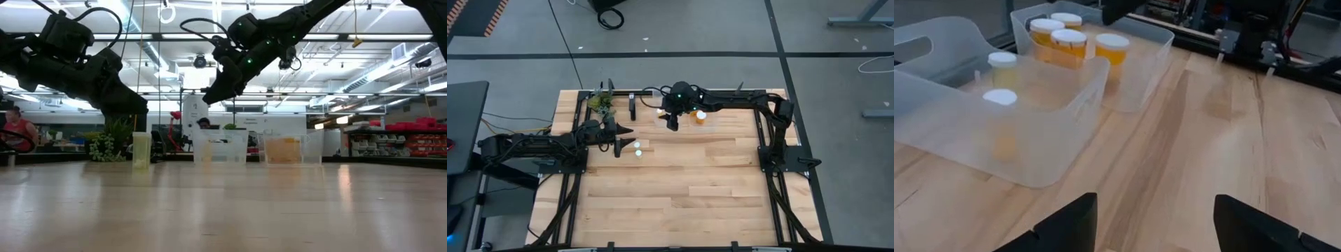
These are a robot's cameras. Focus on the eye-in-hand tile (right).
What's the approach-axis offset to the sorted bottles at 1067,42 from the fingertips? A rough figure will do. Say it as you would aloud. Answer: Twenty-nine centimetres.
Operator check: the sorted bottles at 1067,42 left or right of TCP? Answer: Left.
